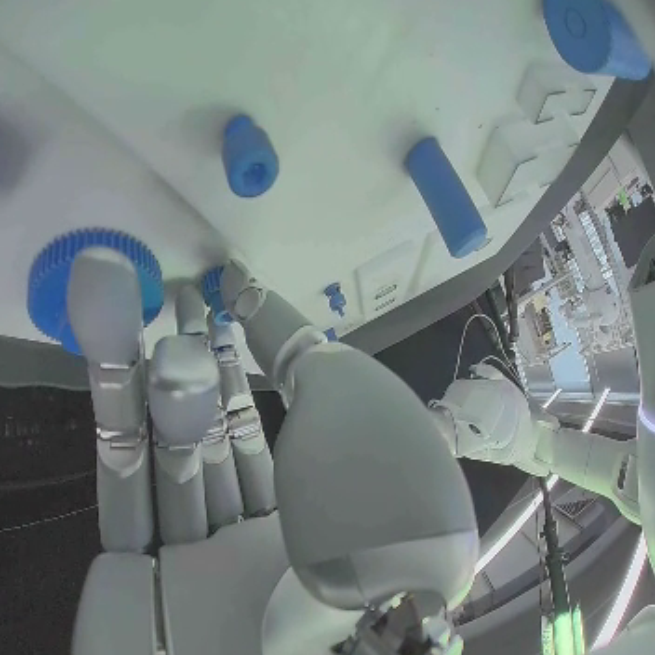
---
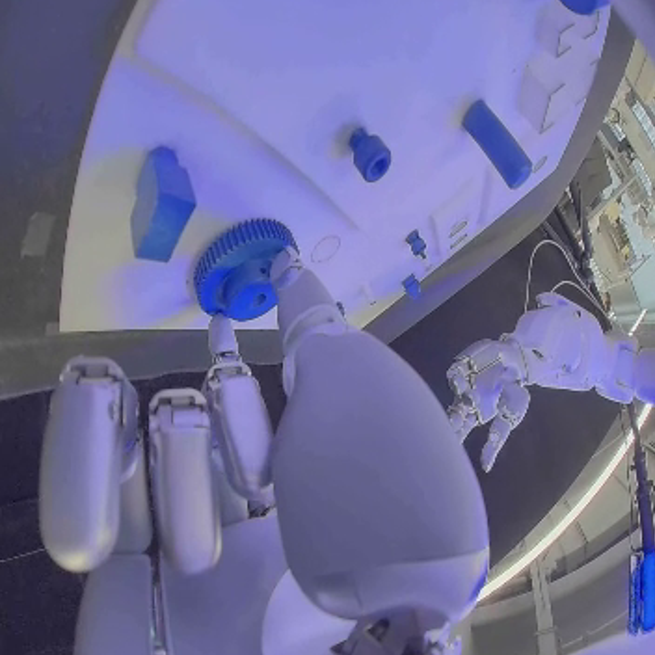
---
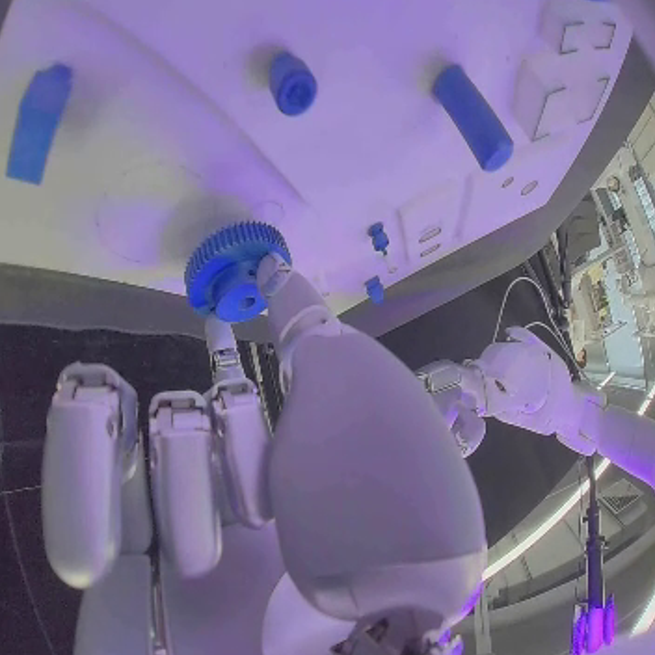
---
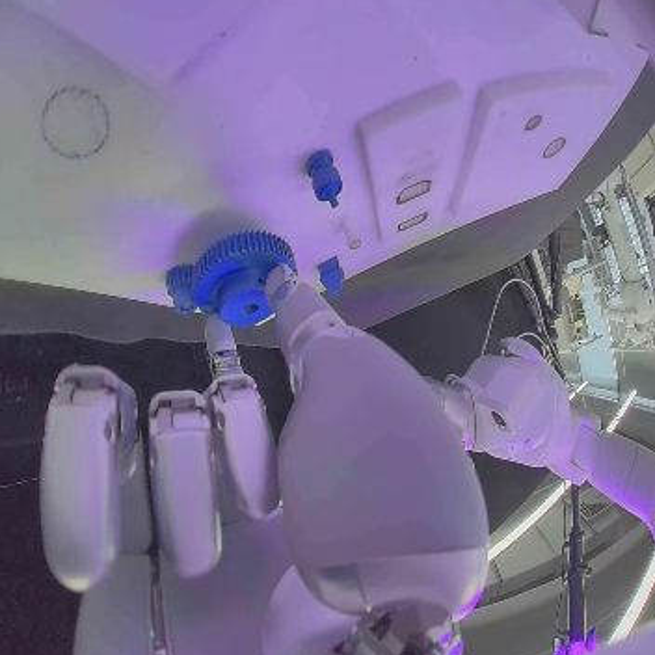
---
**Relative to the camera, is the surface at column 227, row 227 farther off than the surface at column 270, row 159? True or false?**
true

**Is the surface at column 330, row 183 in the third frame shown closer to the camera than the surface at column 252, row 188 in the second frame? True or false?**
false

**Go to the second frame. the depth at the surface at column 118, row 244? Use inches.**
3.1

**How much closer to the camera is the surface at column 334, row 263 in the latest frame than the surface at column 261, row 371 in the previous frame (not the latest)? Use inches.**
25.7

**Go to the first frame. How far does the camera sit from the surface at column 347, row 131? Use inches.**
2.9

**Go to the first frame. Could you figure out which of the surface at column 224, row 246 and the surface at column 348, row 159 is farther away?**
surface at column 224, row 246

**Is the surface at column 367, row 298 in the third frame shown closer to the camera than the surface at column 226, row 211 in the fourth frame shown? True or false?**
false

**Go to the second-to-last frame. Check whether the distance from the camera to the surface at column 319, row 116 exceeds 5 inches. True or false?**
false

